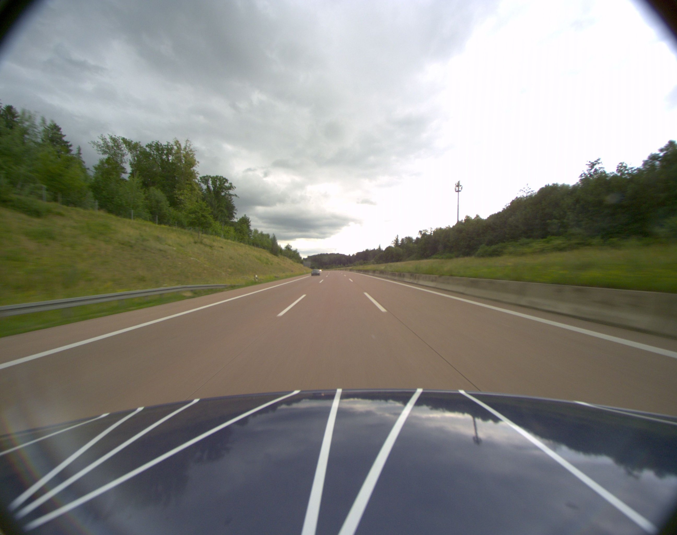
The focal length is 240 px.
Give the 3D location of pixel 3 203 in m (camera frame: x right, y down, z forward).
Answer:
(-25.20, -5.00, 17.82)

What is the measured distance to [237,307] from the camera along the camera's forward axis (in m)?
10.6

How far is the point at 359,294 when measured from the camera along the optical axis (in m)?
14.3

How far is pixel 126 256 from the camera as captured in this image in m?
20.6

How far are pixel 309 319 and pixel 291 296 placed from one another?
23.2 ft

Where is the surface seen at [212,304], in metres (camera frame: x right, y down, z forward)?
(-6.39, 1.74, 11.98)

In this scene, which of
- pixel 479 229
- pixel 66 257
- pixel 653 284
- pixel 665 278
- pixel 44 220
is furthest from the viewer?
pixel 479 229

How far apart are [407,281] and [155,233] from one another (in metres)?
33.6

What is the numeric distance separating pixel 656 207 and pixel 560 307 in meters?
45.2

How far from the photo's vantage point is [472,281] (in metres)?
11.3

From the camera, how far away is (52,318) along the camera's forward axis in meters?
9.21

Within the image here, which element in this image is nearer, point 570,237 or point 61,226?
point 61,226

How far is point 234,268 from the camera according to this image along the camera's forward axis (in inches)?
1443

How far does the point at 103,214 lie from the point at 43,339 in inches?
1217

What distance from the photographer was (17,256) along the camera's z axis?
501 inches

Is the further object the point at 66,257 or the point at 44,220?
the point at 44,220

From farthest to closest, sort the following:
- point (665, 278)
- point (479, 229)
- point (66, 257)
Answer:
point (479, 229)
point (66, 257)
point (665, 278)

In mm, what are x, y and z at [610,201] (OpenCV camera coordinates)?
(41349, -10464, 36339)

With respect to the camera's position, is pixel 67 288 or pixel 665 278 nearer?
pixel 665 278

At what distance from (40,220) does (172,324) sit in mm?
22111

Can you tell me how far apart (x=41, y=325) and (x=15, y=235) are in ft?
44.7

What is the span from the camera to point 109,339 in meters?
6.21

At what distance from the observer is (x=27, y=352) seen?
5386mm
